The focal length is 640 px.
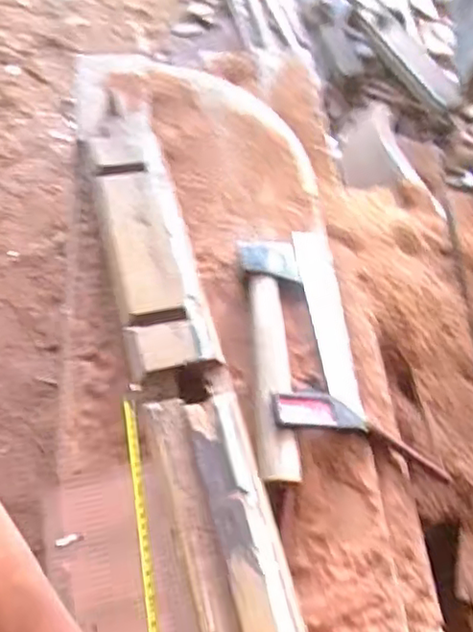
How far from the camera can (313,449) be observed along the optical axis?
2.551 feet

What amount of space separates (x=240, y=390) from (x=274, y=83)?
62.7 cm

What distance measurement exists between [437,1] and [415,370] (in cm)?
161.9

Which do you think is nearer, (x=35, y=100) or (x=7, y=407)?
(x=7, y=407)

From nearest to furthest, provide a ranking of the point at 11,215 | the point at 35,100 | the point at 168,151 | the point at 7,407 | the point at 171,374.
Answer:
1. the point at 171,374
2. the point at 168,151
3. the point at 7,407
4. the point at 11,215
5. the point at 35,100

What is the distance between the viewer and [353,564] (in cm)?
72.8

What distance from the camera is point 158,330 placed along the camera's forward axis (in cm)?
80.9

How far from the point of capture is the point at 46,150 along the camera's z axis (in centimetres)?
186.5

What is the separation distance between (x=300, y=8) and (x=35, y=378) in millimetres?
1323

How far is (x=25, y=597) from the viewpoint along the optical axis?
0.374 metres

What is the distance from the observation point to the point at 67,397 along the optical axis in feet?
2.703

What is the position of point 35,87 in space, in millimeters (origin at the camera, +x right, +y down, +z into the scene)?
(-617, -702, 1958)

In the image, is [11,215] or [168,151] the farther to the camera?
[11,215]

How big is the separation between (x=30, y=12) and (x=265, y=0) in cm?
81.1

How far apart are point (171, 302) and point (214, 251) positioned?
0.151 meters

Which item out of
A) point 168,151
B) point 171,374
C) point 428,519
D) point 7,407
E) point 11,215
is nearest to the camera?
point 171,374

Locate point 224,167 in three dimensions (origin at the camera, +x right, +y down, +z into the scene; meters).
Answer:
(-0.018, -0.238, 1.022)

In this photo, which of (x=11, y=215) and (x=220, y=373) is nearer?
(x=220, y=373)

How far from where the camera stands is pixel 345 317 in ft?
2.946

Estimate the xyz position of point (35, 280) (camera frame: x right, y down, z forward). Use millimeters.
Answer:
(-522, -92, 1679)

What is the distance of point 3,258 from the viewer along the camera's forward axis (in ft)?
5.558

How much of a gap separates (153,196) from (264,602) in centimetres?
54.9

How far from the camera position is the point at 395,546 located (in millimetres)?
748
